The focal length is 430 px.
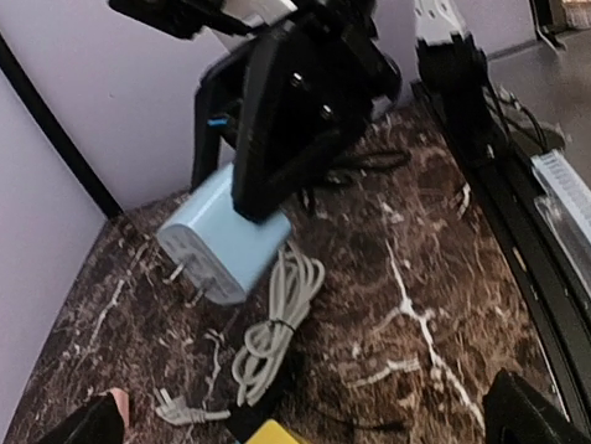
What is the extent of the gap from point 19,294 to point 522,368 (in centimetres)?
76.1

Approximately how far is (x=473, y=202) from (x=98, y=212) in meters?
0.813

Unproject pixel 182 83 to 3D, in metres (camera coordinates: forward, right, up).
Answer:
(0.779, -0.219, 0.268)

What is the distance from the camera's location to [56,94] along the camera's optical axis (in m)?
0.791

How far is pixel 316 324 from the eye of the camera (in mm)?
447

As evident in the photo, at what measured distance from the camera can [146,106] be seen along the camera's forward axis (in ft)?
2.656

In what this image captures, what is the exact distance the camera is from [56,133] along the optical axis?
826mm

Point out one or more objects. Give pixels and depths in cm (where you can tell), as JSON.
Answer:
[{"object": "plug", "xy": [224, 243], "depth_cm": 15.9}, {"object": "coiled white cable", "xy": [274, 324]}]

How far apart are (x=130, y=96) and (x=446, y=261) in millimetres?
683

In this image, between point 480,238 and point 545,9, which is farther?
point 545,9

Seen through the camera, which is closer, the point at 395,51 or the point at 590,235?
the point at 590,235

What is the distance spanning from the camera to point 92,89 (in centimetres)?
78.5

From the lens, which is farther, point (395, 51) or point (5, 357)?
point (395, 51)

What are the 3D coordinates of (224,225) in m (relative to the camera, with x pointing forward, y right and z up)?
(0.161, -0.027, -0.001)

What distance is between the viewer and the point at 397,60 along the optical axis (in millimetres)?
744

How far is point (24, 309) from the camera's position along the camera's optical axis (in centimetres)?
64.5

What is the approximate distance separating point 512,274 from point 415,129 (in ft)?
1.075

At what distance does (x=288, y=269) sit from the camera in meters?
0.488
